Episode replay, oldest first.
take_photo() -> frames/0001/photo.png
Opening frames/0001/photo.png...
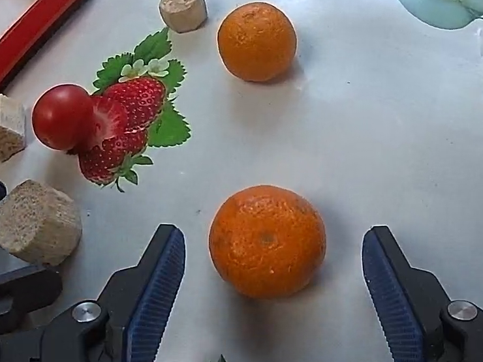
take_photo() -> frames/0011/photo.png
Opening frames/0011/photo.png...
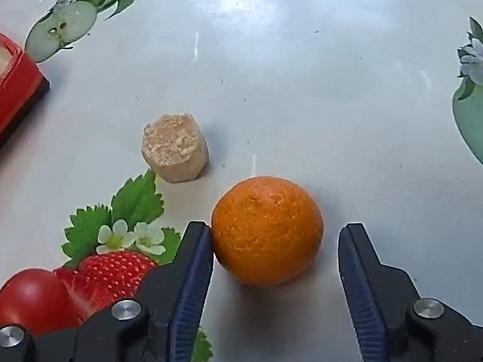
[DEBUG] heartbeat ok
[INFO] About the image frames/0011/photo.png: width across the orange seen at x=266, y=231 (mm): 34
